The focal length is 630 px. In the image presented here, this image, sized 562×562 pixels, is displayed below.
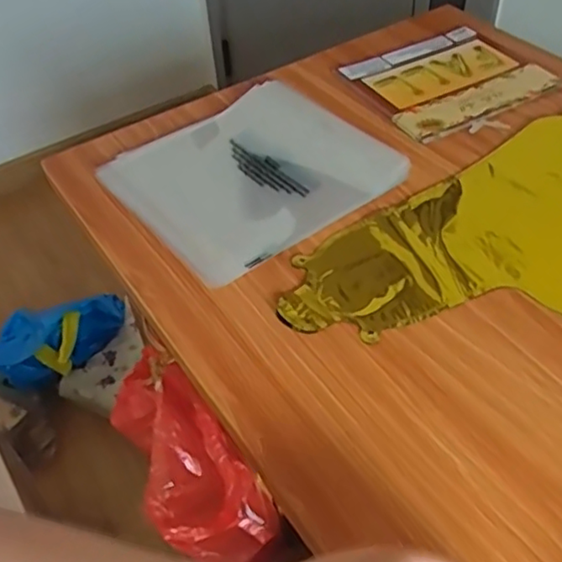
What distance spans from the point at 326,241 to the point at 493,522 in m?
0.257

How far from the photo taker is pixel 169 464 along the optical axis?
0.556 meters

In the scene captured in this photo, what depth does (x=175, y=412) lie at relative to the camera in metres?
0.569

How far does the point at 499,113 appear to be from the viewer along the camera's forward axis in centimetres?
63.9

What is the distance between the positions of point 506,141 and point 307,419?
35.9cm

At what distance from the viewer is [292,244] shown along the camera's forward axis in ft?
1.714

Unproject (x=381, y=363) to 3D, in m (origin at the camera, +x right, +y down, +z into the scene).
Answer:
(0.071, 0.058, 0.440)

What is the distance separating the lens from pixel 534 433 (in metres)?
0.399

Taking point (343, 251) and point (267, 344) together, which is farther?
point (343, 251)

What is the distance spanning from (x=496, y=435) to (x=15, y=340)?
1111 mm

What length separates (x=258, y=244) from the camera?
515 millimetres

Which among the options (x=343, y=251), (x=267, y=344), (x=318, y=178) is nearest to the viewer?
(x=267, y=344)

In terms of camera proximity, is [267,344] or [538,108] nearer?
[267,344]

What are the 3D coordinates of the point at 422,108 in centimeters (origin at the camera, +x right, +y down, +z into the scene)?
(14.6, -17.7, 64.4)

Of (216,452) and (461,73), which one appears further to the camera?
(461,73)

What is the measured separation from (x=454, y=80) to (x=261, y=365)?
0.423m

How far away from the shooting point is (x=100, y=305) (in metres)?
1.305

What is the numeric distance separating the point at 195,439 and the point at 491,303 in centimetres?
28.7

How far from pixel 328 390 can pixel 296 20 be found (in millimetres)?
1490

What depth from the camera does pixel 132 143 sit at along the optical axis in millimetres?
633

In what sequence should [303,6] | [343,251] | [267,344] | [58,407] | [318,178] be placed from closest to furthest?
[267,344] → [343,251] → [318,178] → [58,407] → [303,6]

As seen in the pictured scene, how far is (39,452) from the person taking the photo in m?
1.211

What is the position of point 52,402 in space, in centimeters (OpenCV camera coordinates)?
(-46.1, 24.6, 128.8)
